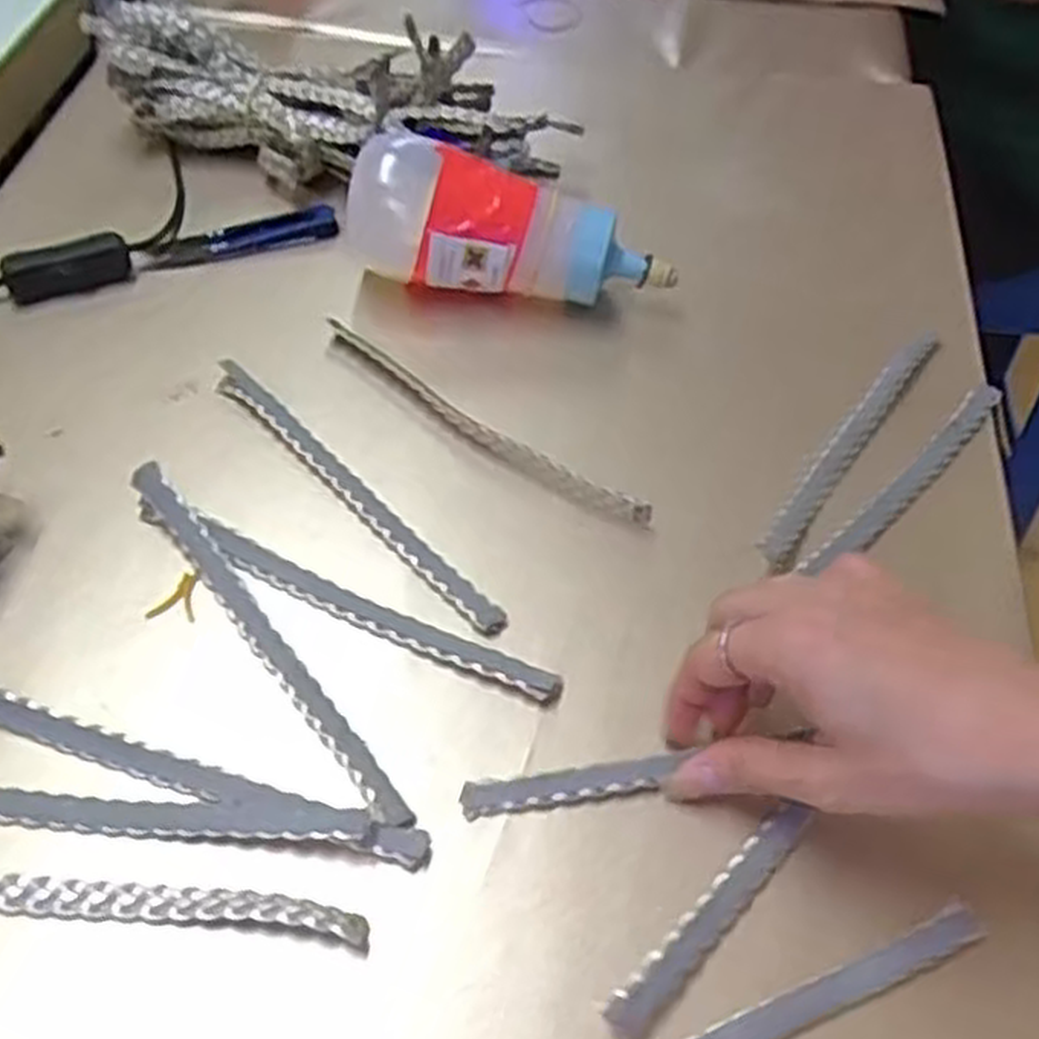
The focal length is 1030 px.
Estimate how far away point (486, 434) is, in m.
0.462
